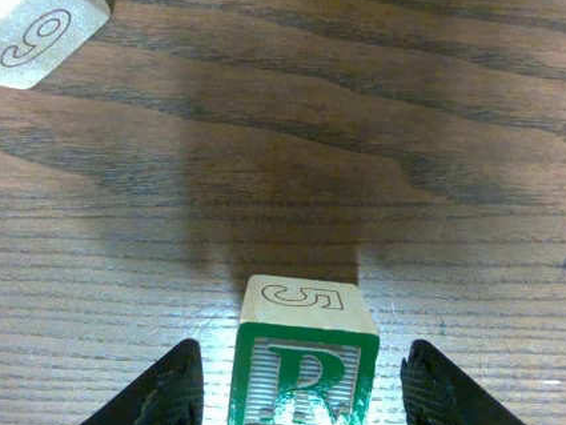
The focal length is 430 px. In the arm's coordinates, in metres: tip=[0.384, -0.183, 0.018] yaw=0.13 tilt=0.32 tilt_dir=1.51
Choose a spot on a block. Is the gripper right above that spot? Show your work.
Block: at (306, 347)
Where the gripper would land: (295, 365)
Error right in the image: about 0.002 m
Error up in the image: about 0.008 m
Image right, in the arm's axes = (cos(yaw), sin(yaw)) = (cos(0.13), sin(0.13)) = (0.992, 0.130)
Image up, in the arm's axes = (-sin(yaw), cos(yaw)) = (-0.130, 0.992)
Move = error right * image right + error up * image up = 0.002 * (0.992, 0.130) + 0.008 * (-0.130, 0.992) = (0.001, 0.008) m
Goal = tip + move = (0.384, -0.183) + (0.001, 0.008) = (0.385, -0.175) m
Distance to move = sqrt(0.001^2 + 0.008^2) = 0.008 m
Lined up (within 0.02 m)? 0.008 < 0.02, so yes
